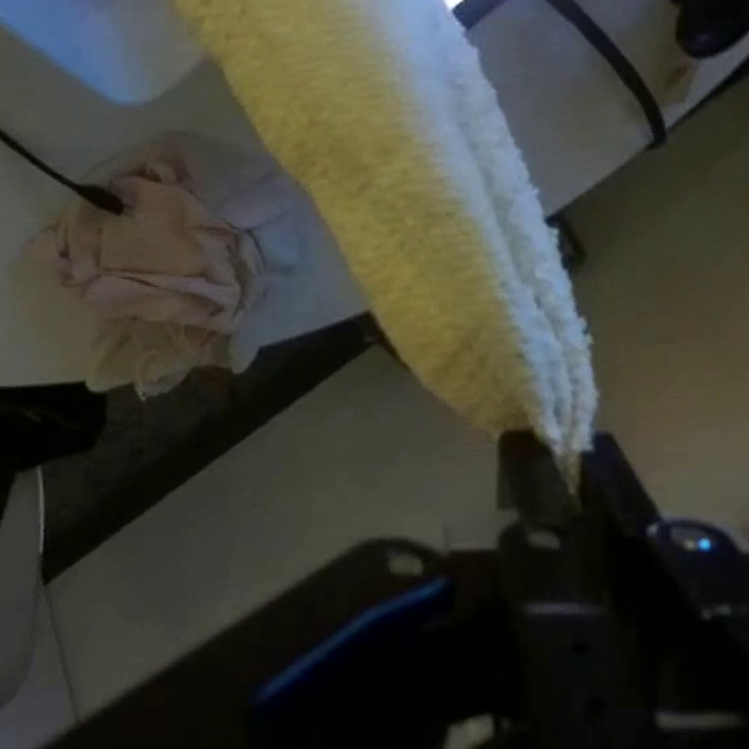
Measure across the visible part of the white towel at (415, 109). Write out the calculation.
True size ≈ 3.3 cm
Edges: (304, 188), (480, 63)
Size in pixels = √((480 - 304)² + (188 - 63)²) = 216 px
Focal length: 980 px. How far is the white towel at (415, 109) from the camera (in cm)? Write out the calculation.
Depth = focal length · true size / size in pixels = 980 · 3.3 / 216 = 15.0 cm
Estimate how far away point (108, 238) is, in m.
0.836
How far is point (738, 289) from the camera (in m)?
1.797
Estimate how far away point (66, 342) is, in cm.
95.5
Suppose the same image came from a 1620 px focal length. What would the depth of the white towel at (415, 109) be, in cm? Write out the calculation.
Depth = focal length · true size / size in pixels = 1620 · 3.3 / 216 = 24.8 cm
